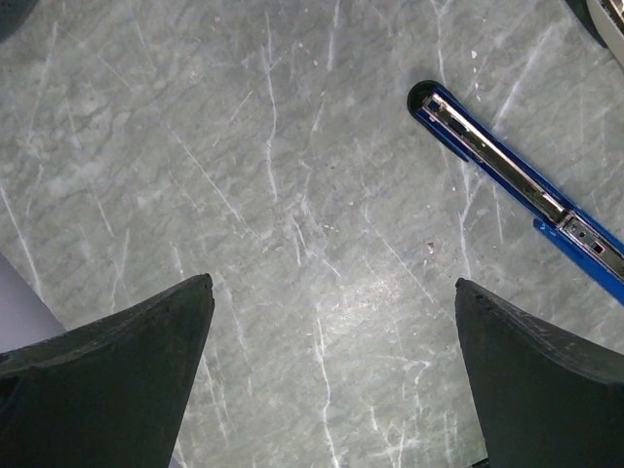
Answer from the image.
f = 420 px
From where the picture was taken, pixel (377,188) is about 320 millimeters away.
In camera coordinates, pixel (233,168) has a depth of 329 millimeters.
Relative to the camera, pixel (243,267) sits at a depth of 351 millimeters.
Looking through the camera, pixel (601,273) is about 301 millimeters away.
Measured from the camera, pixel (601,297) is 322 millimeters away.
